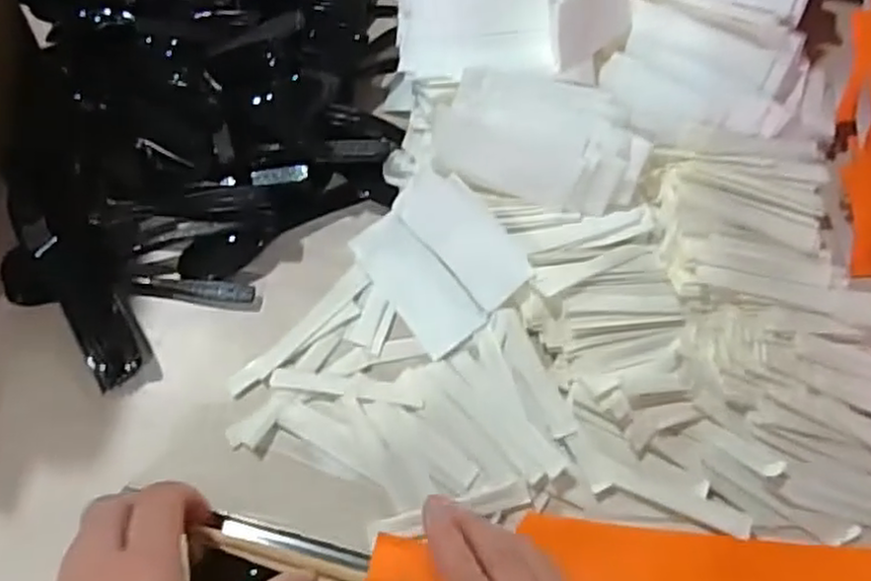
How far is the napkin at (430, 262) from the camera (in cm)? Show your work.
Opposite edges: (400, 192), (502, 306)
True size ~ 10.0 cm
Size in the image = sqrt((502 - 400)**2 + (306 - 192)**2) = 153 px
Focal length ~ 700 px
Distance from the camera = focal length * true size / size in the image = 700 * 10.0 / 153 = 45.8 cm
